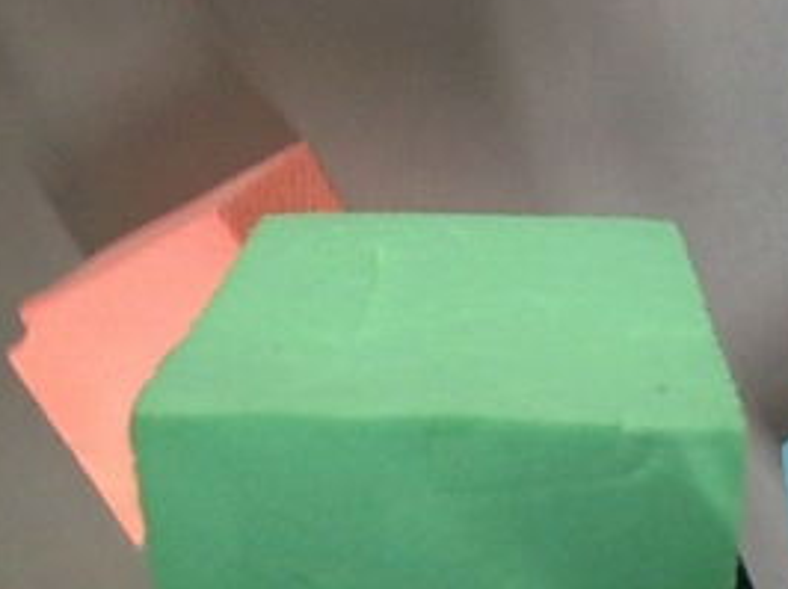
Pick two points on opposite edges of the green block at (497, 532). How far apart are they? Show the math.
True size: about 5.7 cm
Endpoints: (149, 532), (736, 532)
Apparent size = 736 - 149 = 587 px
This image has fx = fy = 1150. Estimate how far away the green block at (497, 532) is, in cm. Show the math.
Depth = focal length * true size / apparent size = 1150 * 5.7 / 587 = 11.2 cm
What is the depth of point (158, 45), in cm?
28.6
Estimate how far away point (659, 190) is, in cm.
28.1
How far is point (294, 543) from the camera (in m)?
0.11
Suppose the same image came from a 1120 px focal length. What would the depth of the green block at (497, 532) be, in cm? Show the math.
Depth = focal length * true size / apparent size = 1120 * 5.7 / 587 = 10.9 cm
